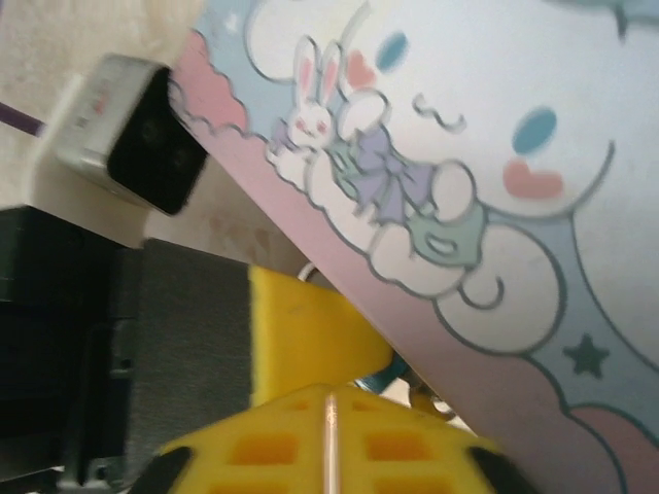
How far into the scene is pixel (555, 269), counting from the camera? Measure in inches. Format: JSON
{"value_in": 2.6}
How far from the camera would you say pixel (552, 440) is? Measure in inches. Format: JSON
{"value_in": 2.5}
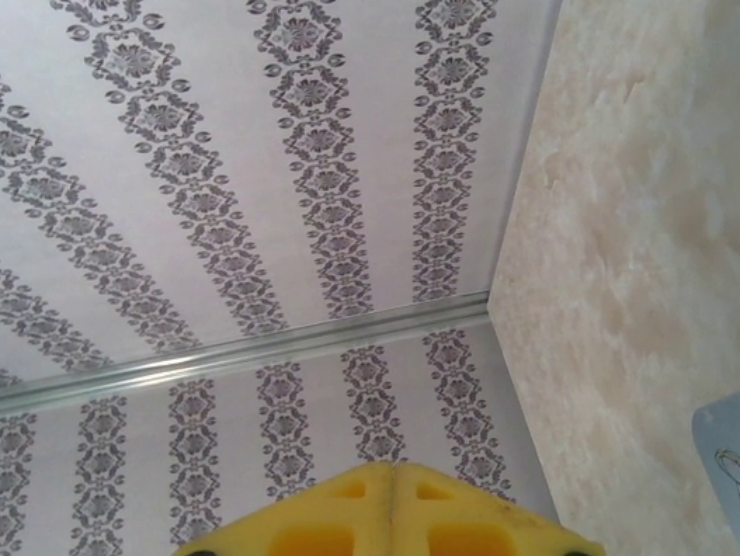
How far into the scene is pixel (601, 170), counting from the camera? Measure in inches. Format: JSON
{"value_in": 16.1}
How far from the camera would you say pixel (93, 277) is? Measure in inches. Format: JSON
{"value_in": 26.6}
